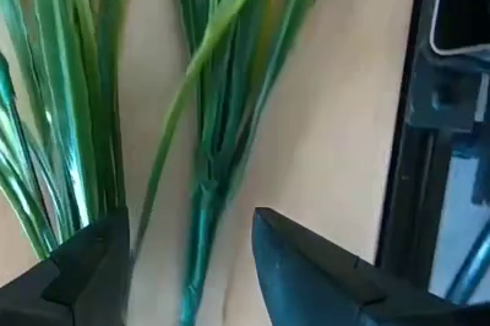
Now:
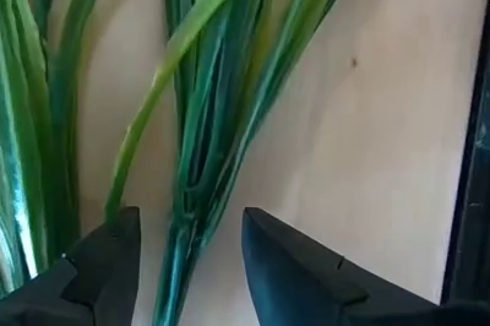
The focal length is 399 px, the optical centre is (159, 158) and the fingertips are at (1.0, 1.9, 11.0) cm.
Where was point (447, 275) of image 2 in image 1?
[382, 234]
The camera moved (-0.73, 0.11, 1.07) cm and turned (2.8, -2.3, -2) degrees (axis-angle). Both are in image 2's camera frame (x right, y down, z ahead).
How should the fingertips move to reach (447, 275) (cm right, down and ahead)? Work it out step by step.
Match in image 1: (382, 234)
Lens distortion: small
Corrected for the turn = (382, 234) rotated by (-2.8, 2.3, 2) degrees = (403, 265)
Shift in x = 403 − 447 = -44 px
Pixels from centre = 403 − 159 = 244 px
Depth = (focal length × move right − pixels from centre × move ahead) / shift = (399 × (-0.73) − 244 × 1.07) / (-44) = (-291.27 − 261.08) / (-44) = -552.35 / (-44) = 12.6 cm
Right of the camera ≈ 9.3 cm
Down from the camera ≈ 3.7 cm
From the fingertips = (right, down, depth) − fingertips = (9.3, 3.7, 12.6) − (1.0, 1.9, 11.0) = (8.3, 1.8, 1.6) cm
Between the fingers? no
